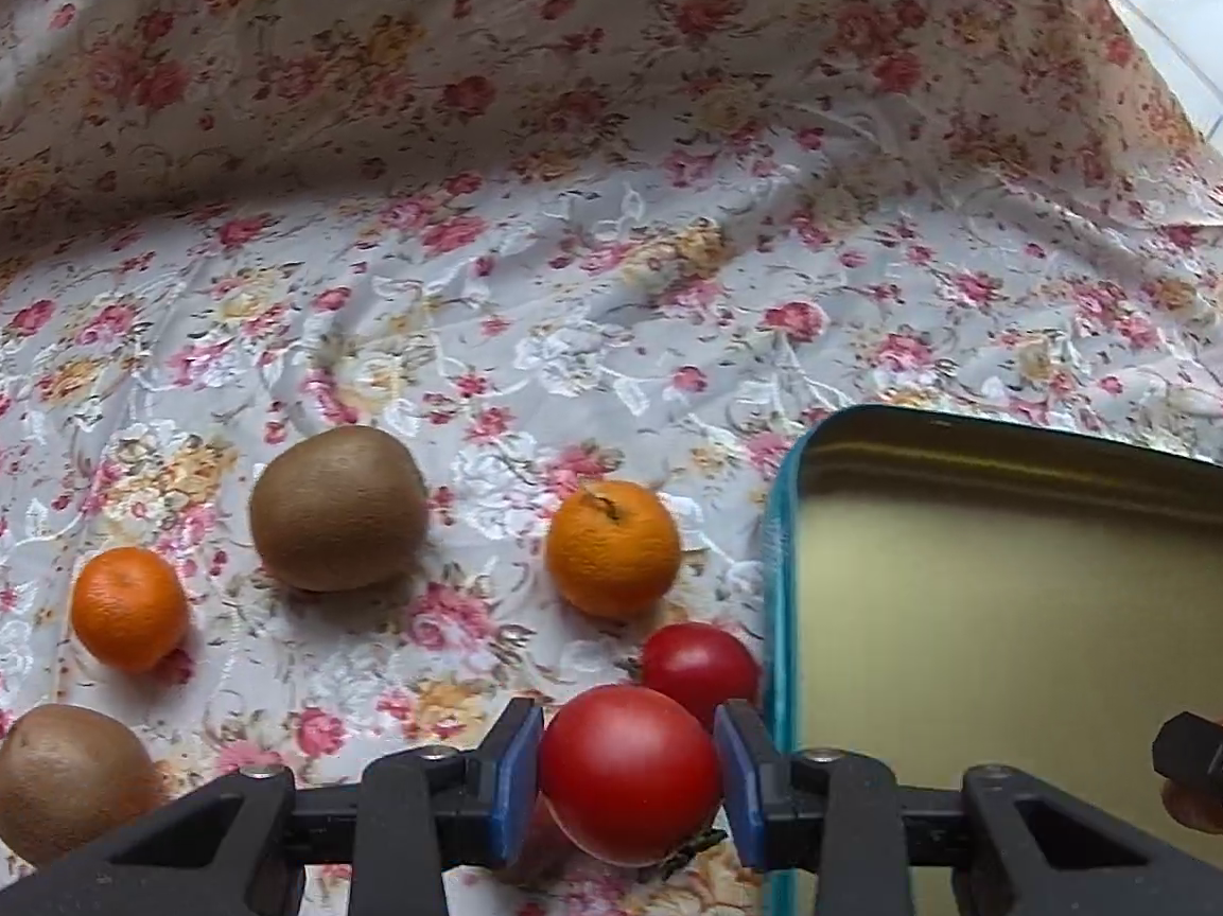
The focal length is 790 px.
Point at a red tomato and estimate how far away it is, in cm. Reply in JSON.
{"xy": [630, 777], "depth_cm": 12.6}
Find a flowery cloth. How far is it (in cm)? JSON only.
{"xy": [560, 164], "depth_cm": 34.9}
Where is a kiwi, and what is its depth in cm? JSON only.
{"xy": [342, 505], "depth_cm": 22.0}
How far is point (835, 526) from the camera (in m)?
0.281
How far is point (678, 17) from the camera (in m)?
0.314
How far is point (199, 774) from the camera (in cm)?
21.3
